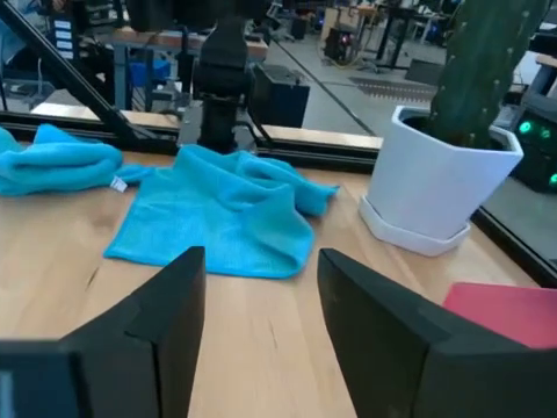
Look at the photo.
Operator: If we only count the gripper's forward direction, how far is the white pot at (439, 187) from the fingertips? Tell me briefly.
Robot: The white pot at (439, 187): 284 mm.
Operator: Exercise: find the lateral displacement from the fingertips to the white pot at (439, 187). Reply in plain English.
Robot: 214 mm to the right to line up with the white pot at (439, 187).
